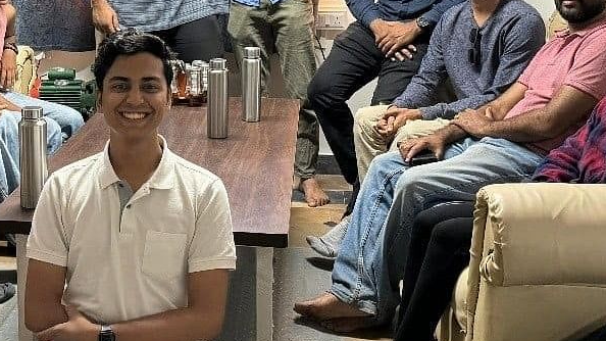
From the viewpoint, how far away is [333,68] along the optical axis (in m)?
4.09

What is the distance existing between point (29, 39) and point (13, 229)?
7.89ft

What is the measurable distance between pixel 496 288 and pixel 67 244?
859 millimetres

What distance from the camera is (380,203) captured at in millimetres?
2908

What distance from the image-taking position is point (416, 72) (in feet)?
12.9

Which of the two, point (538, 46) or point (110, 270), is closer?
point (110, 270)

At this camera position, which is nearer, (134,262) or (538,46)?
(134,262)

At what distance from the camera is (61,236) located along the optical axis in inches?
71.2

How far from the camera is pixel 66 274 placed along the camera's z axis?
72.4 inches

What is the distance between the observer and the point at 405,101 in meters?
3.64

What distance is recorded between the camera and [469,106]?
3.37 m

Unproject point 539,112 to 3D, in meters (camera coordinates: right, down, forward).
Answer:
(0.67, -0.17, 2.86)

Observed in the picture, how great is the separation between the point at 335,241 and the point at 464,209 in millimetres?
977

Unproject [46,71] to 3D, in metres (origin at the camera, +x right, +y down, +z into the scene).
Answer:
(-1.18, -0.45, 4.34)

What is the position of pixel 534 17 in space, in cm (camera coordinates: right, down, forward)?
(76, -51, 331)

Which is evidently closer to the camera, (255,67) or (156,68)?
(156,68)

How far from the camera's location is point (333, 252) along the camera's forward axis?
3367 millimetres

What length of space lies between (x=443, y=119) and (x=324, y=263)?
635 millimetres

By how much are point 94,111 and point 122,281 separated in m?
2.24

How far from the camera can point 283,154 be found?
2874mm

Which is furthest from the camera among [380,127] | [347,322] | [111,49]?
[380,127]

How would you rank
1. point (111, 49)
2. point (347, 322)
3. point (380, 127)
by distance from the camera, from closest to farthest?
point (111, 49), point (347, 322), point (380, 127)

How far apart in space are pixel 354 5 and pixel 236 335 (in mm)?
1817
